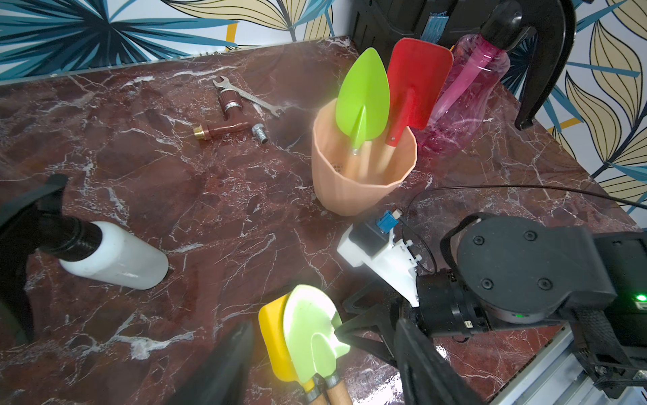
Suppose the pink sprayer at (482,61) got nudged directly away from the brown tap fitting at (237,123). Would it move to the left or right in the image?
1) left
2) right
2

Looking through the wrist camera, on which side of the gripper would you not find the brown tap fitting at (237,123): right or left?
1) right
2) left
1

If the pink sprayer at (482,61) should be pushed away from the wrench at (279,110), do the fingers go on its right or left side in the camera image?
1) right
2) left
2

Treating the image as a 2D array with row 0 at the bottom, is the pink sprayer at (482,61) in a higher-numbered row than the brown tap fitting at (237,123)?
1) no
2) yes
2

